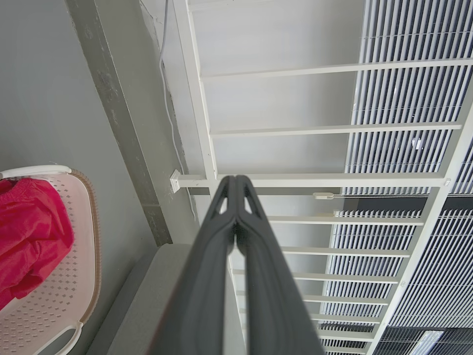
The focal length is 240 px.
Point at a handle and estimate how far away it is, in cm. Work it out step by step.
Pixel: (39, 169)
Endpoints: (0, 173), (69, 168)
Span in the image = √((69 − 0)² + (173 − 168)²) = 69 px
Actual span ≈ 9.9 cm
Depth = focal length × actual span ÷ span in the image = 240 × 9.9 ÷ 69 = 34.4 cm
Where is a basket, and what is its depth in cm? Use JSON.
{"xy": [54, 309], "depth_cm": 42.1}
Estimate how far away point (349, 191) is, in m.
0.932
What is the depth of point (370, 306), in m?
1.135
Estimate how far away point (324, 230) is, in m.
1.070
